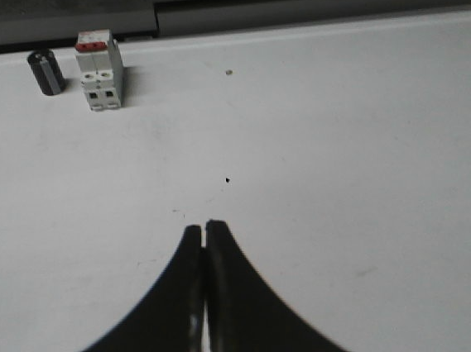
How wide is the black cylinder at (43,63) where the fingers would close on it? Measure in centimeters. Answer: The estimated width of the black cylinder at (43,63) is 3 centimeters.
